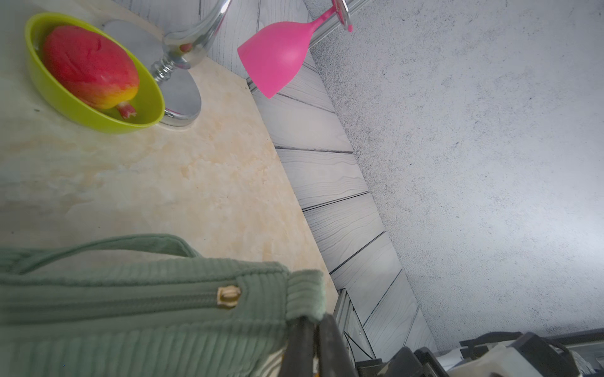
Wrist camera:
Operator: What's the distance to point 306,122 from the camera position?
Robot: Approximately 66 centimeters.
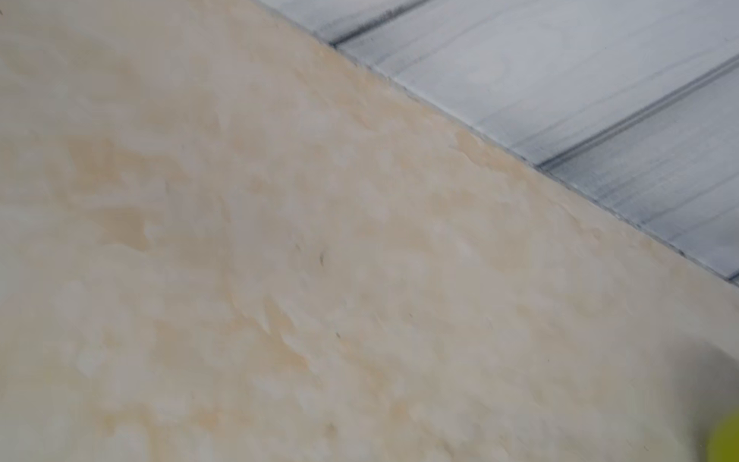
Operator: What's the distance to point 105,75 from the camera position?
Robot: Approximately 33 centimeters.
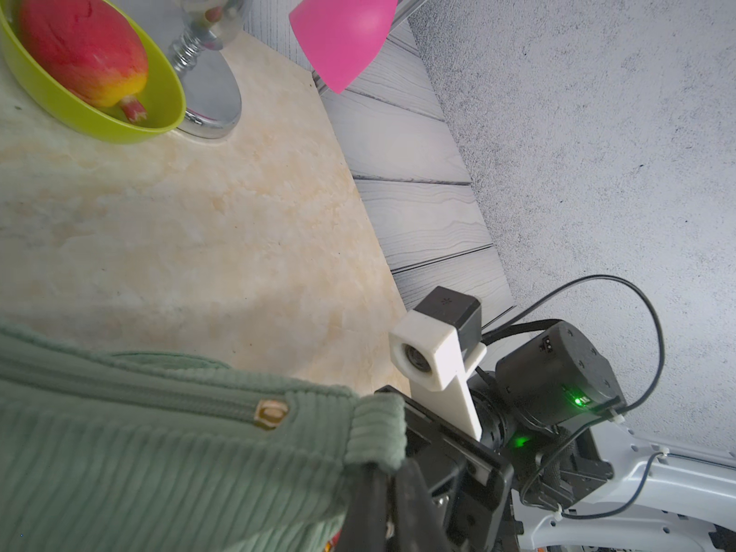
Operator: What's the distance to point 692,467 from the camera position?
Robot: Approximately 25 centimeters.
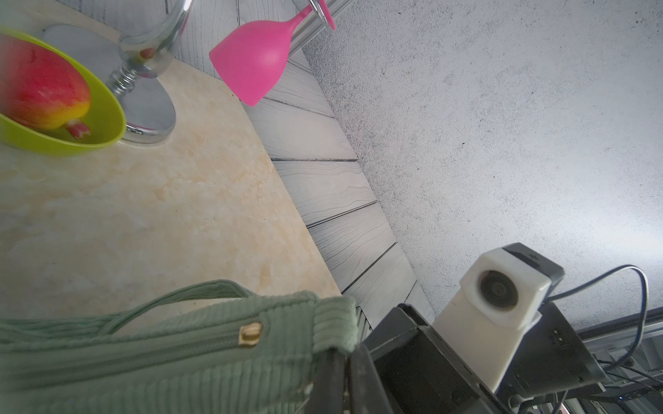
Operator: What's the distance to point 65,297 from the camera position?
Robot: Approximately 21 centimeters.
